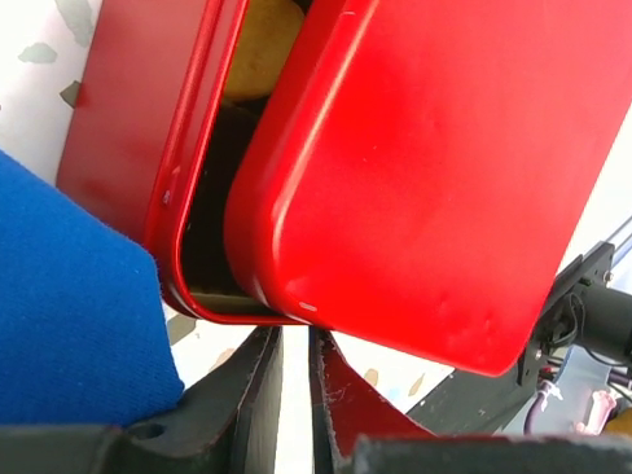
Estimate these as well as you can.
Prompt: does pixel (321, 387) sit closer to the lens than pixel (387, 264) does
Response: Yes

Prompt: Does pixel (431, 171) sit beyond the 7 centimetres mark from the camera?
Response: Yes

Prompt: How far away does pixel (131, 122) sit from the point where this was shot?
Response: 10.9 centimetres

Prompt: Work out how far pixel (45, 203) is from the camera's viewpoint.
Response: 8.5 centimetres

